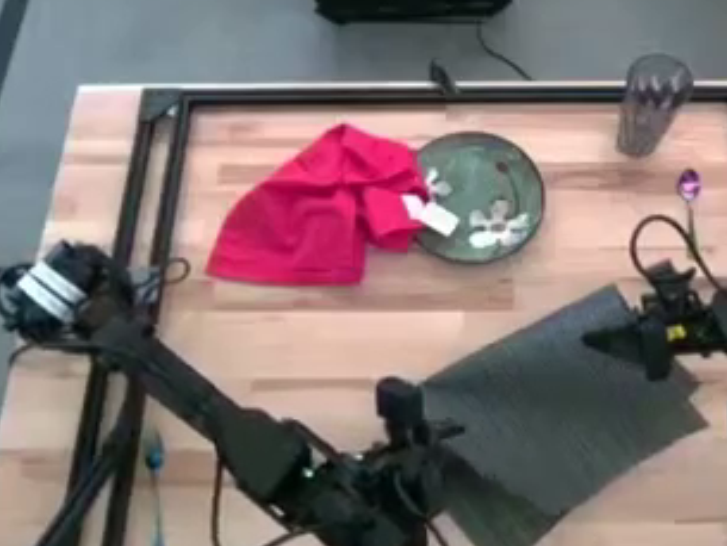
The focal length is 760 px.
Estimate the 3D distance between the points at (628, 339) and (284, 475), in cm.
42.6
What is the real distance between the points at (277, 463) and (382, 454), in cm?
12.9
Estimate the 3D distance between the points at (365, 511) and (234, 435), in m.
0.136
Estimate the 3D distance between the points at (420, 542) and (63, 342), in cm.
41.2
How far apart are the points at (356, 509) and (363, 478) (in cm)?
7.7
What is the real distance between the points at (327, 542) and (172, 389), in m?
0.195
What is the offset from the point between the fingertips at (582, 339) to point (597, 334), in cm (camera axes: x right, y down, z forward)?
1.5, -0.8, -1.4
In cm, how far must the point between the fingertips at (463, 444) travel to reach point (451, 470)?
3.3
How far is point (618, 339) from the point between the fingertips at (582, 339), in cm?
4.5
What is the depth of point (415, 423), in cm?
78.2
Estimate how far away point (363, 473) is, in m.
0.757
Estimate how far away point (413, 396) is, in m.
0.778
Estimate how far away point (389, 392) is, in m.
0.791
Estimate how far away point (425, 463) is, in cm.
74.0
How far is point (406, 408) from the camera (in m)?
0.778
